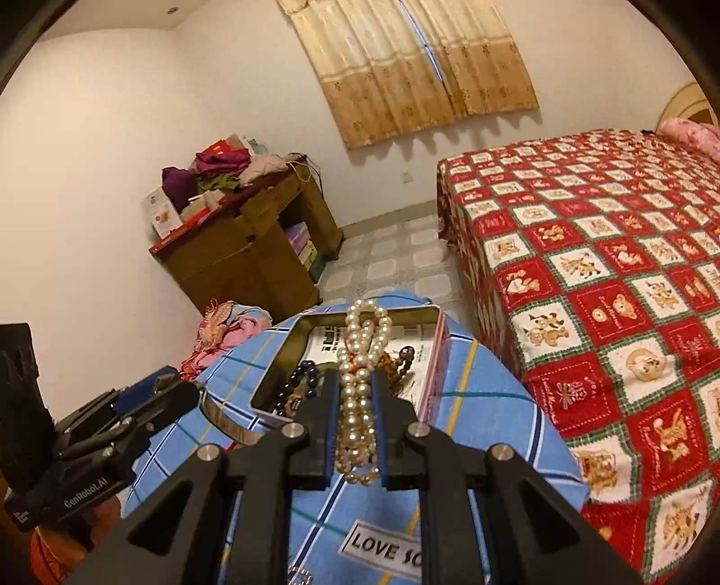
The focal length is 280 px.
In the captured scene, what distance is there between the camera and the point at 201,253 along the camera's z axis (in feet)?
3.84

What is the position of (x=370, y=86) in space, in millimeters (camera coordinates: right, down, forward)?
(131, -1512, 1438)

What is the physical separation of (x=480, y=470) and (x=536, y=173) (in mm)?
845

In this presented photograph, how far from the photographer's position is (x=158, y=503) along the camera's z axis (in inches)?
1.62

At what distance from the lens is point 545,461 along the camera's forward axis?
14.1cm

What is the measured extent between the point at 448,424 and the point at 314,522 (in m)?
0.15

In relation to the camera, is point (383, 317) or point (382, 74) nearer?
point (383, 317)

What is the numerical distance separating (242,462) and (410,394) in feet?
0.73

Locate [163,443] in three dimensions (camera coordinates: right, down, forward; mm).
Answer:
(-316, 228, 341)

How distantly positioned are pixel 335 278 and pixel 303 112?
4.246 feet

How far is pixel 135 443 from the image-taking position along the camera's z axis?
92 mm

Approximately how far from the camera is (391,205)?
2090mm

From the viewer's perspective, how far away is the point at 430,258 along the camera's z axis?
1595 mm

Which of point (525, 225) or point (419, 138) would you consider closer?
point (525, 225)

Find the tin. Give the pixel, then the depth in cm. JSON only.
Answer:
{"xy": [311, 322], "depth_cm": 38.5}

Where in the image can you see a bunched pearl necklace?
(362,360)

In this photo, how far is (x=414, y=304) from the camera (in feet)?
1.25

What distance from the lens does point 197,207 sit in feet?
3.85

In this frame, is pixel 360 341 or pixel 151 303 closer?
pixel 360 341
